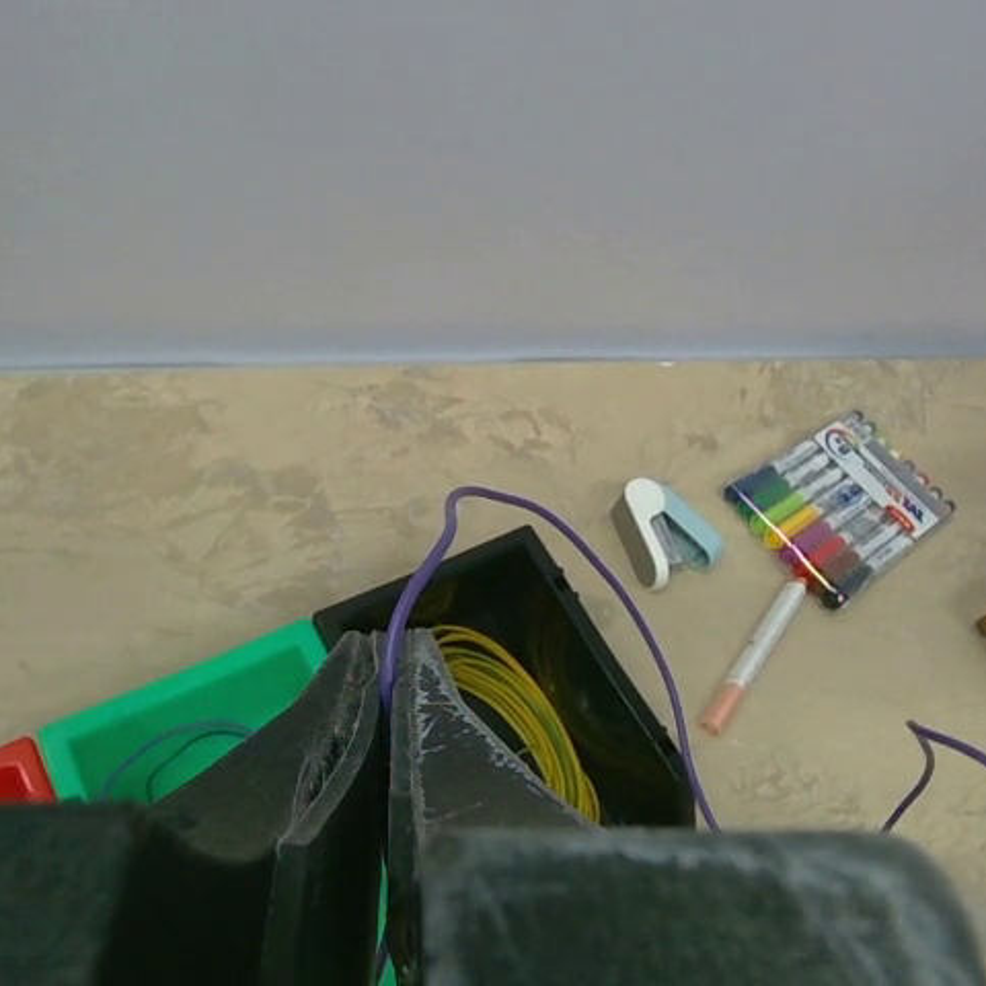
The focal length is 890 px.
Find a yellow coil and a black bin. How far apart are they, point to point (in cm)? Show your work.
Yellow coil: pixel (487, 672), depth ≈ 47.0 cm
Black bin: pixel (500, 594), depth ≈ 47.5 cm
Offset in the image plane ≈ 4.1 cm
Depth offset = 47.5 - 47.0 = 0.5 cm
Straight-line distance = sqrt(offset in the image plane^2 + depth offset^2) = sqrt(4.1^2 + 0.5^2) = 4.1 cm
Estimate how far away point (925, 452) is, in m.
0.629
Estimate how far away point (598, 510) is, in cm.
55.1
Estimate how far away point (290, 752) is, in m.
0.090
